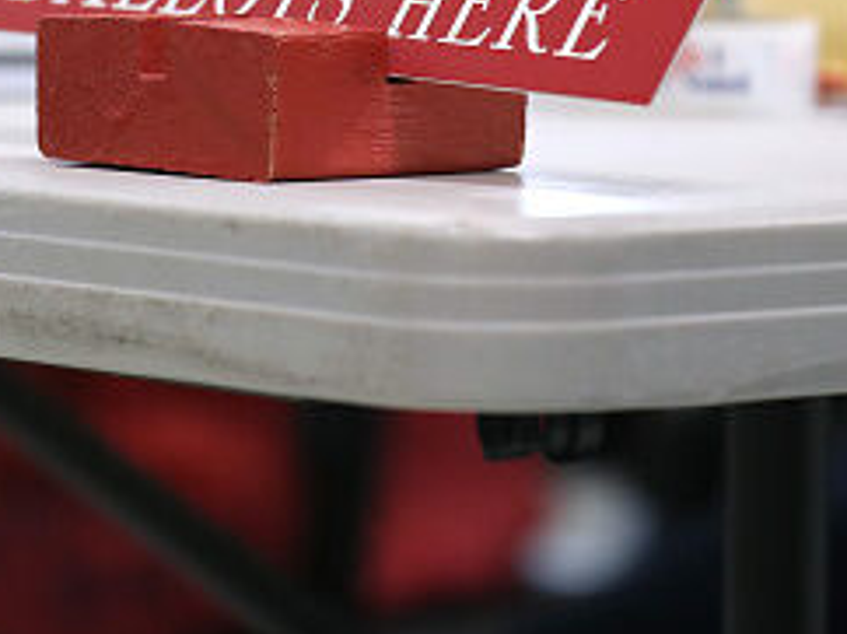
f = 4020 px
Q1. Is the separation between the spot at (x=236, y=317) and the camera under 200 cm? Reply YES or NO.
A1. YES.

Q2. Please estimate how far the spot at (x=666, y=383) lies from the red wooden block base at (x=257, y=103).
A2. Best guess: 14.2 cm.

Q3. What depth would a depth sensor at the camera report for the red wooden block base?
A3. Estimated at 110.2 cm.

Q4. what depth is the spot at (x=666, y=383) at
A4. Looks like 104.0 cm.

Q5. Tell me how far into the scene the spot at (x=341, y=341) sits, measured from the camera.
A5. About 103.8 cm from the camera.

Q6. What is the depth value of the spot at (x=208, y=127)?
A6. Around 110.9 cm.

